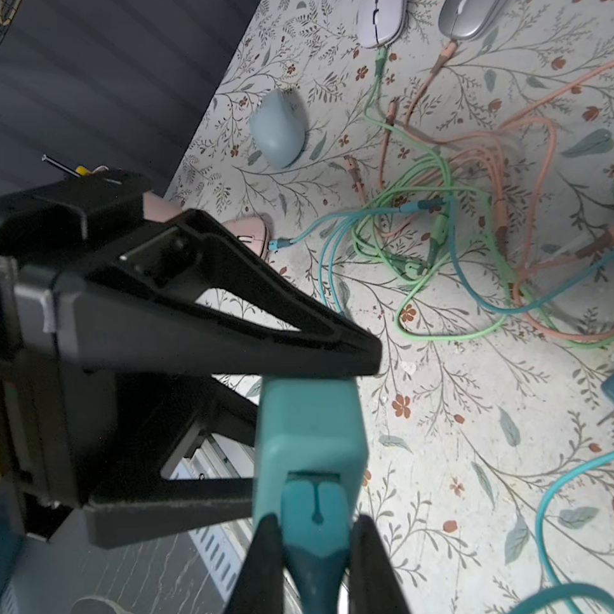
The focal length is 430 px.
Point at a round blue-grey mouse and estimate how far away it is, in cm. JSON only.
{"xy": [275, 124], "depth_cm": 50.8}
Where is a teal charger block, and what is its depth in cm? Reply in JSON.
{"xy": [293, 428], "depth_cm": 9.2}
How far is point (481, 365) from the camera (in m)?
0.324
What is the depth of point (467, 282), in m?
0.345
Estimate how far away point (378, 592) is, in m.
0.075
